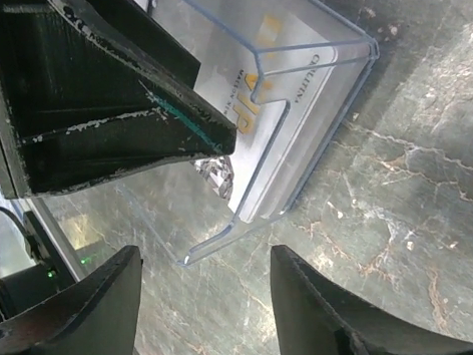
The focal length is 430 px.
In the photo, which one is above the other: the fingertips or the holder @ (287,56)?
the holder @ (287,56)
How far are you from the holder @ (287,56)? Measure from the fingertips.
0.076 metres
